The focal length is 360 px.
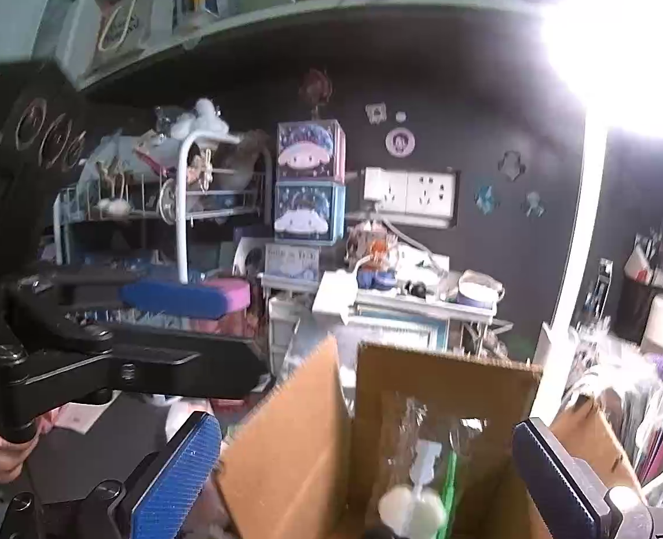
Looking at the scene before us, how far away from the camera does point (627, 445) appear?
153 millimetres

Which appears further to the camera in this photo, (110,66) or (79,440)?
(110,66)

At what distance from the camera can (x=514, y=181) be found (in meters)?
0.52

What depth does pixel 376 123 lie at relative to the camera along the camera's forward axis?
586 mm

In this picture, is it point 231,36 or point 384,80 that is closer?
point 231,36

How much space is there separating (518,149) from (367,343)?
1.540 ft

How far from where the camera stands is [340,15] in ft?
1.17

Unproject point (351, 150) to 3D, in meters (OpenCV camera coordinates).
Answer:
(0.033, -0.212, 0.612)

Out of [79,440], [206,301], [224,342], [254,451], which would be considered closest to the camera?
[224,342]

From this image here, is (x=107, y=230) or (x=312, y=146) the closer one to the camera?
(x=312, y=146)

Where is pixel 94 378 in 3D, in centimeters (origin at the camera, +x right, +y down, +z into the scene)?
(-5.8, 2.4, 7.0)

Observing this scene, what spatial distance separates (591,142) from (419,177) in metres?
0.31

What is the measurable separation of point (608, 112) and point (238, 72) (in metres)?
0.58

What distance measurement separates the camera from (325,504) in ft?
0.72

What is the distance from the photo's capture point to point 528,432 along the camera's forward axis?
8.5 cm

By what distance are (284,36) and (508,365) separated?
48.0cm

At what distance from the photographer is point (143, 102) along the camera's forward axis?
0.68m

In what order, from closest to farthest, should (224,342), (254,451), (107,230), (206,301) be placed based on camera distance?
(224,342) → (254,451) → (206,301) → (107,230)

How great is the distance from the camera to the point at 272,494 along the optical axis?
0.505 ft

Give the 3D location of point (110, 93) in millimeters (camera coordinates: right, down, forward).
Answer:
(-454, -373, 564)

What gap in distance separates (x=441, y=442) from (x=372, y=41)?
491 millimetres

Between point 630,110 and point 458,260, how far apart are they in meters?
0.38

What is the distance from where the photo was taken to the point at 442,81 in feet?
1.74
